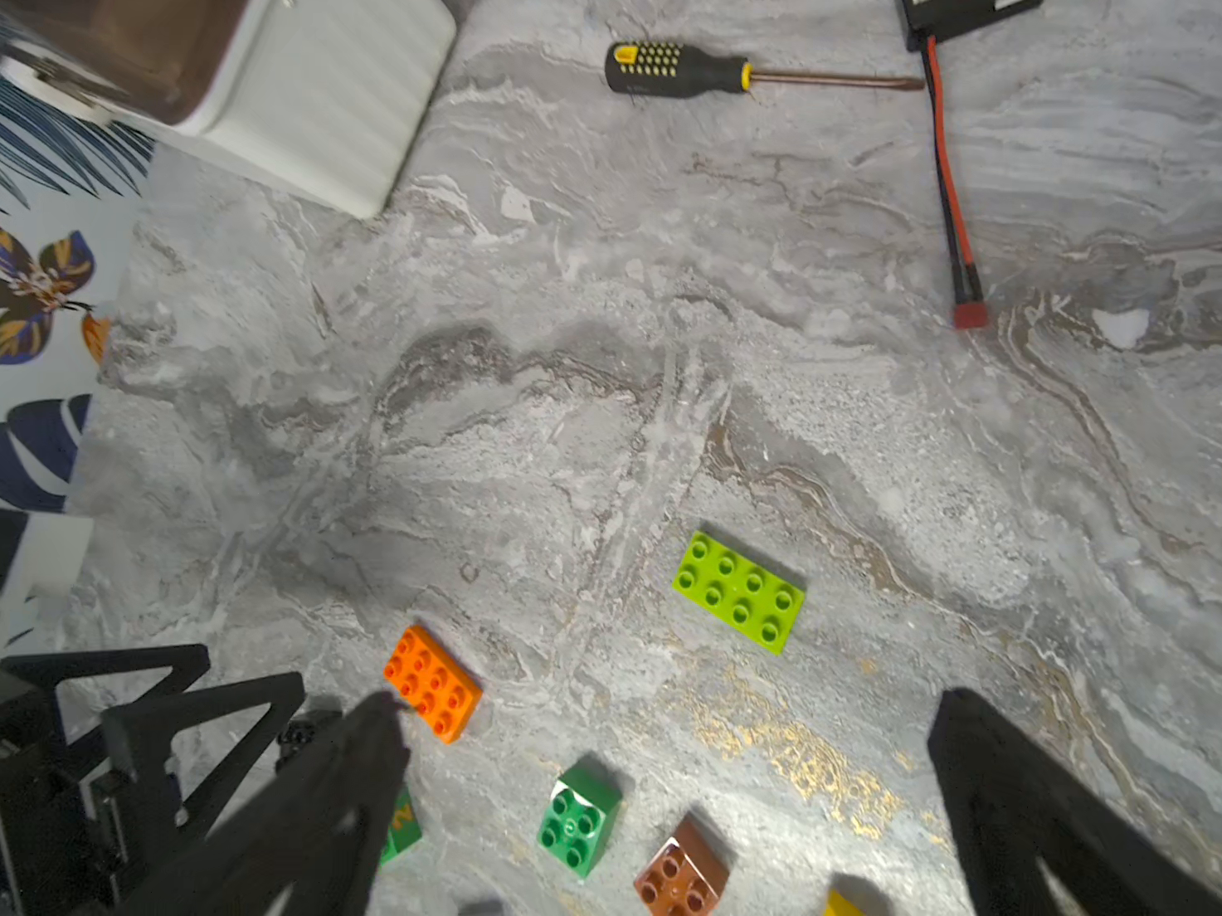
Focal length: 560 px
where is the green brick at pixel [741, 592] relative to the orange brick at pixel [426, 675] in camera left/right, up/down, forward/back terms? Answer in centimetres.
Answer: 18.5 to the right, 6.4 up, 5.4 back
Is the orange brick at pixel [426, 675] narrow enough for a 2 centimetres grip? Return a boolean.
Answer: false
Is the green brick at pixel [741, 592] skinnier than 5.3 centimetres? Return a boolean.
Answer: true
